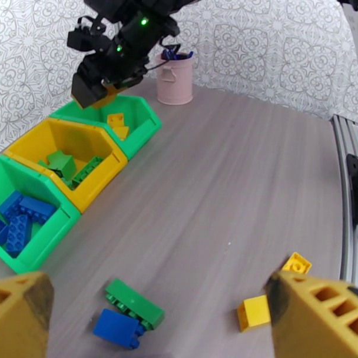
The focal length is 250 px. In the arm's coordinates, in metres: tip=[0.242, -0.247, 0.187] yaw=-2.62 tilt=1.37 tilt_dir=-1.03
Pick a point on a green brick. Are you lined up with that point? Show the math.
Green brick: pixel (135, 303)
Where the gripper would land, going straight down: (167, 350)
Error right in the picture ~ -0.032 m
Error up in the picture ~ 0.049 m
Picture right, in the arm's axes = (cos(yaw), sin(yaw)) = (cos(-2.62), sin(-2.62)) = (-0.867, -0.498)
Picture up, in the arm's axes = (-sin(yaw), cos(yaw)) = (0.498, -0.867)
Move = error right * picture right + error up * picture up = -0.032 * (-0.867, -0.498) + 0.049 * (0.498, -0.867) = (0.052, -0.027) m
Goal = tip + move = (0.242, -0.247) + (0.052, -0.027) = (0.294, -0.274) m
Length of the move = sqrt(0.052**2 + (-0.027)**2) = 0.059 m
Lined up (within 0.02 m)? 0.059 >= 0.02, so no
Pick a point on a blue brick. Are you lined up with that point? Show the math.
Blue brick: pixel (115, 328)
Where the gripper would land, going straight down: (167, 350)
Error right in the picture ~ -0.050 m
Error up in the picture ~ 0.019 m
Picture right, in the arm's axes = (cos(yaw), sin(yaw)) = (cos(-2.62), sin(-2.62)) = (-0.867, -0.498)
Picture up, in the arm's axes = (-sin(yaw), cos(yaw)) = (0.498, -0.867)
Move = error right * picture right + error up * picture up = -0.050 * (-0.867, -0.498) + 0.019 * (0.498, -0.867) = (0.053, 0.008) m
Goal = tip + move = (0.242, -0.247) + (0.053, 0.008) = (0.295, -0.239) m
Length of the move = sqrt(0.053**2 + 0.008**2) = 0.054 m
Lined up (within 0.02 m)? 0.054 >= 0.02, so no
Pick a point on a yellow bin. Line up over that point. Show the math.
Yellow bin: pixel (35, 137)
Where the gripper would land, going straight down: (167, 350)
Error right in the picture ~ -0.226 m
Error up in the picture ~ 0.312 m
Picture right, in the arm's axes = (cos(yaw), sin(yaw)) = (cos(-2.62), sin(-2.62)) = (-0.867, -0.498)
Picture up, in the arm's axes = (-sin(yaw), cos(yaw)) = (0.498, -0.867)
Move = error right * picture right + error up * picture up = -0.226 * (-0.867, -0.498) + 0.312 * (0.498, -0.867) = (0.351, -0.158) m
Goal = tip + move = (0.242, -0.247) + (0.351, -0.158) = (0.593, -0.405) m
Length of the move = sqrt(0.351**2 + (-0.158)**2) = 0.385 m
Lined up before the move (within 0.02 m)? 0.385 >= 0.02, so no
